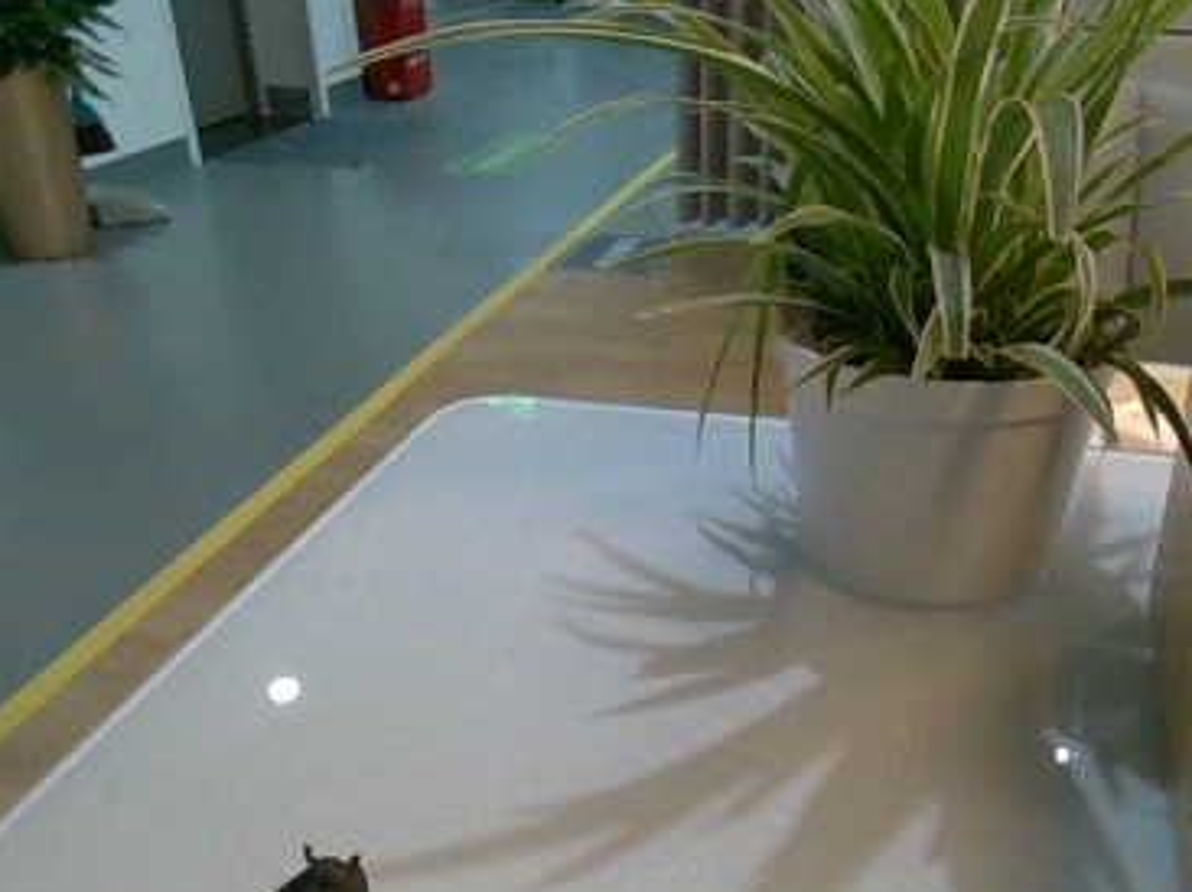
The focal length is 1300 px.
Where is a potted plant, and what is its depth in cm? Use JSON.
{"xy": [952, 174], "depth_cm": 55.5}
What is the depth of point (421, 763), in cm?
56.8
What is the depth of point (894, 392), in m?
0.605
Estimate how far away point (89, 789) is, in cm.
54.8
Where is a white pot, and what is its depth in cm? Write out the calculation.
Position in the image: (929, 483)
Endpoints: (797, 466), (1067, 507)
Apparent size = √((1067 − 797)² + (507 − 466)²) = 273 px
Physical size ≈ 14.0 cm
Distance = focal length × physical size / apparent size = 1300 × 14.0 / 273 = 66.7 cm
